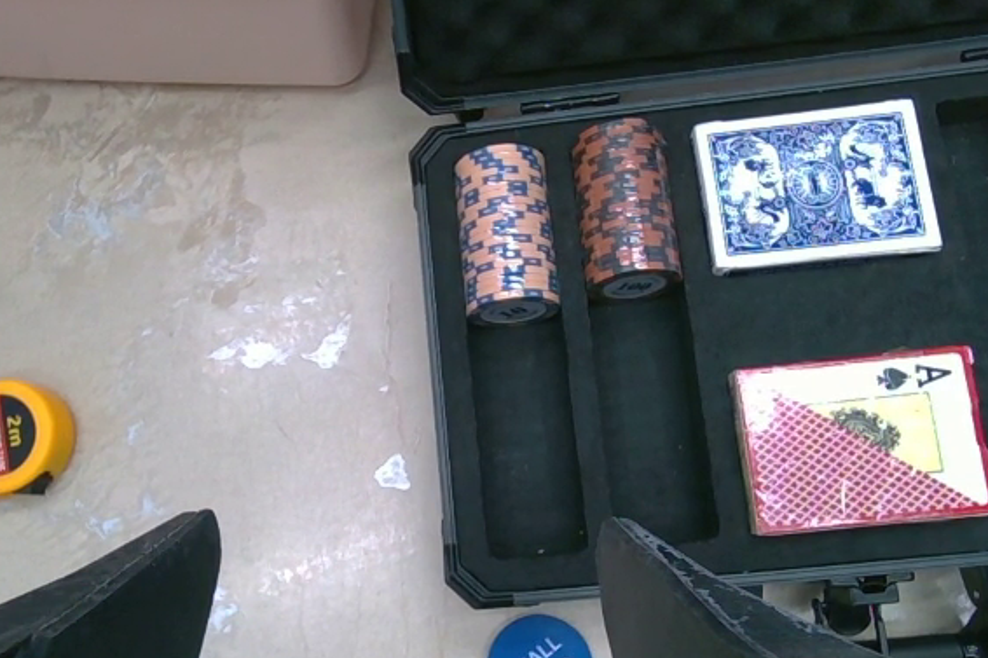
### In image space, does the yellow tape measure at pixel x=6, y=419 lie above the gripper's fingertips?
Yes.

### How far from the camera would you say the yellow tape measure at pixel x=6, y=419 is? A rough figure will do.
The z-distance from the camera to the yellow tape measure at pixel x=6, y=419 is 0.36 m.

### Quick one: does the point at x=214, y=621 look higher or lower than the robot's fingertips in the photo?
In the photo, the point at x=214, y=621 appears lower than the robot's fingertips.

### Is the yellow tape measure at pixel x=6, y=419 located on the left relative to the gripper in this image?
yes

